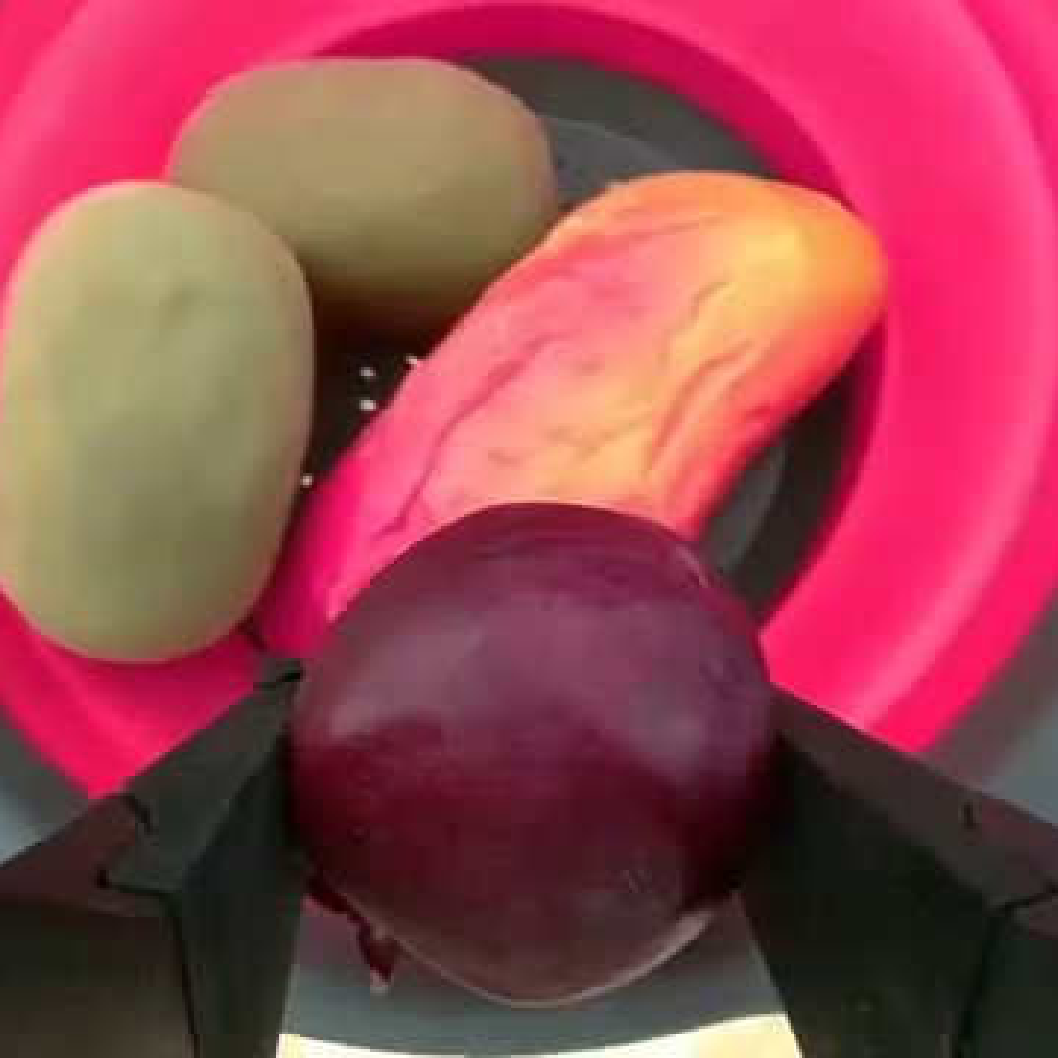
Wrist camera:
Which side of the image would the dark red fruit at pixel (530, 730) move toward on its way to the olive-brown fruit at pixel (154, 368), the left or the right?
left
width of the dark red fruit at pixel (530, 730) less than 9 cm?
yes
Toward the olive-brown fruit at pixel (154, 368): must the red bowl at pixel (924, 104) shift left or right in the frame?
left
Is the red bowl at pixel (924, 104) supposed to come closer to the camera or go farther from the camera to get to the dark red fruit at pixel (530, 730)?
closer
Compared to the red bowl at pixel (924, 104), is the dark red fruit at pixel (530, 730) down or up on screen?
down
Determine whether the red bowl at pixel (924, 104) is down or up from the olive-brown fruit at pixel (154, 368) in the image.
up
